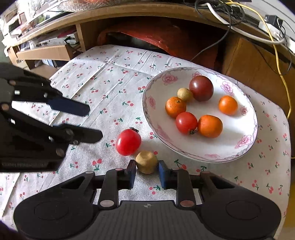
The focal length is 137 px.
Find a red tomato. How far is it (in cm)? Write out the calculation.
Position in the image: (186, 122)
Edges: (177, 128), (195, 116)
Apparent span = √((195 - 177)² + (128 - 116)²) = 22 px
Real span ≈ 2.9 cm
Distance = focal length · real span / apparent span = 137 · 2.9 / 22 = 18.1 cm
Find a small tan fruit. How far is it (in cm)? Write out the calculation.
Position in the image: (146, 161)
Edges: (142, 173), (149, 151)
Apparent span = √((149 - 142)² + (173 - 151)²) = 23 px
Real span ≈ 2.6 cm
Distance = focal length · real span / apparent span = 137 · 2.6 / 23 = 15.5 cm
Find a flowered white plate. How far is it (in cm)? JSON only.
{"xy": [247, 148], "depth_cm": 14.2}
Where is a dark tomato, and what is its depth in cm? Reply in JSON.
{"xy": [201, 88], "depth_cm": 19.5}
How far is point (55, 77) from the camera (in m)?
0.276
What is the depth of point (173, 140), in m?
0.175
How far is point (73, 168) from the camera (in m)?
0.166
